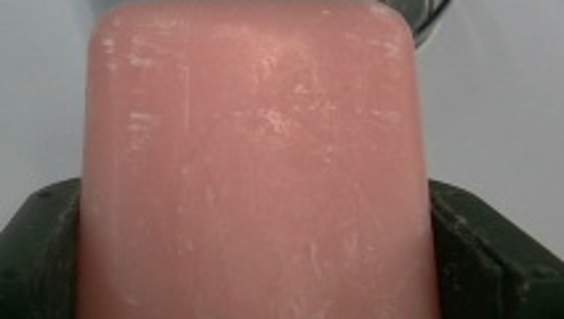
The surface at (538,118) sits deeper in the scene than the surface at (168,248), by 15 centimetres.
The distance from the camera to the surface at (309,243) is 7 centimetres.
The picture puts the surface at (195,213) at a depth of 7 centimetres.
